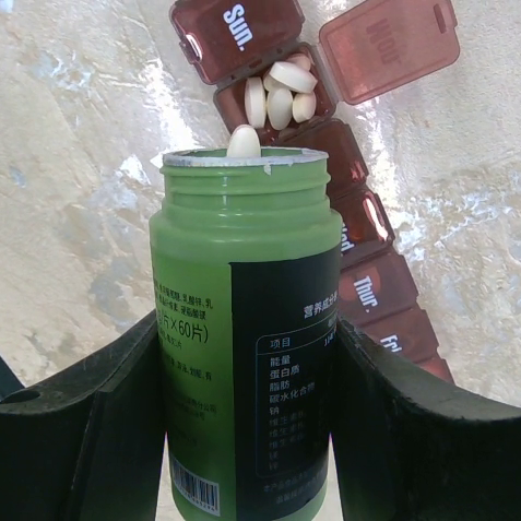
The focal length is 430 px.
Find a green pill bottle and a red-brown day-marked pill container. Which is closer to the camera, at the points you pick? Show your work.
Green pill bottle: pixel (246, 231), depth ≈ 9.0 cm
Red-brown day-marked pill container: pixel (377, 288), depth ≈ 17.9 cm
Compare the depths: 9.0 < 17.9
Closer to the camera: green pill bottle
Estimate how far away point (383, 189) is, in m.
0.184
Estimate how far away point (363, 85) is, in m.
0.143
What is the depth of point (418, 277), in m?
0.200
